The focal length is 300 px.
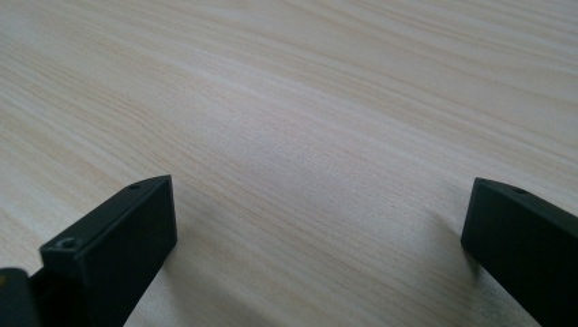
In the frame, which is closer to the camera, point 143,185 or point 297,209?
point 143,185

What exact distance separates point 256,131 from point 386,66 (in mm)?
67

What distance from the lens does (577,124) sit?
120 mm

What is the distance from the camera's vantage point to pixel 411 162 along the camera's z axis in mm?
113

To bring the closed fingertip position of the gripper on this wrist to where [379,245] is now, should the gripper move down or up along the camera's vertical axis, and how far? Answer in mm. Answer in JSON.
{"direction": "down", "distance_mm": 21}

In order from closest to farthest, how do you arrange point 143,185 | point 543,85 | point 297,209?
point 143,185, point 297,209, point 543,85

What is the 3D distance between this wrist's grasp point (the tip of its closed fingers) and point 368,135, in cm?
3.0

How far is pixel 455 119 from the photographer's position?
0.12 m

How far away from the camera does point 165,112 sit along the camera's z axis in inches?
4.82

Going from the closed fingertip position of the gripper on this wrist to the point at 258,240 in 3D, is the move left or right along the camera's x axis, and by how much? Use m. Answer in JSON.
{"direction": "left", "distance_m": 0.019}

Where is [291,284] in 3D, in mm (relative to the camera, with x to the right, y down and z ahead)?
(1, 39, 94)

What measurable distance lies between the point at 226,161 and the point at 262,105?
29 mm

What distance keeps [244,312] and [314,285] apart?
0.02m

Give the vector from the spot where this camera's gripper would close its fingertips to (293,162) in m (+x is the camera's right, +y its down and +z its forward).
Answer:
(-0.007, -0.007, 0.000)

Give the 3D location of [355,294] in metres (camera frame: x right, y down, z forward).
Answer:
(0.021, 0.042, 0.093)

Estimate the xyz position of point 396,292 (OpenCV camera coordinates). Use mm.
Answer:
(34, 41, 93)

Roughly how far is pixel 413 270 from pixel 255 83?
95 mm

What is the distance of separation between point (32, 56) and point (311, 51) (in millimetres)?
129

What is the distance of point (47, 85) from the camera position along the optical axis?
5.05 inches

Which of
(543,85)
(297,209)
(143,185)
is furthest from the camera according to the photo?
(543,85)

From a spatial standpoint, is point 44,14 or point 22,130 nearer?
point 22,130

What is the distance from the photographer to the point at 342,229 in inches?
4.01

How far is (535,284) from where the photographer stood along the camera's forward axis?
2.38 inches

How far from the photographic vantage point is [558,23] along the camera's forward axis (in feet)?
0.48

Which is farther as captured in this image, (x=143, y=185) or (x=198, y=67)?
(x=198, y=67)

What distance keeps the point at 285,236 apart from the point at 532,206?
6.7 cm

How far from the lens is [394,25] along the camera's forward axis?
5.73 inches
